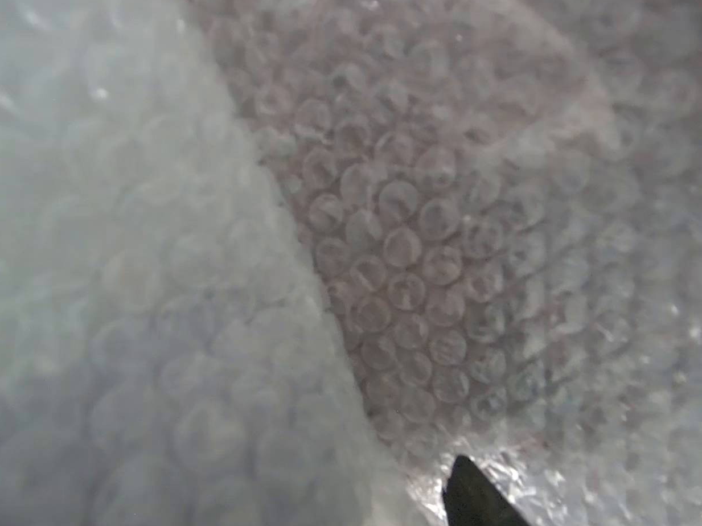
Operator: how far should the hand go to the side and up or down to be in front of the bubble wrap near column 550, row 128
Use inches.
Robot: 2.0 inches to the right, then 2.9 inches up
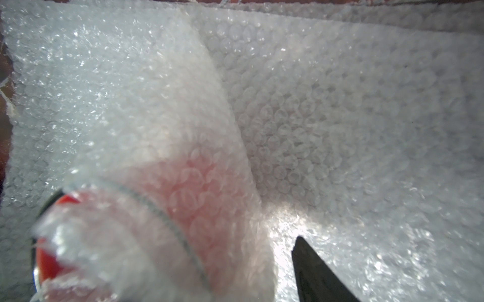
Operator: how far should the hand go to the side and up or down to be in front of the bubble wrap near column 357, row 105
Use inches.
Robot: 3.0 inches to the right, then 2.4 inches up
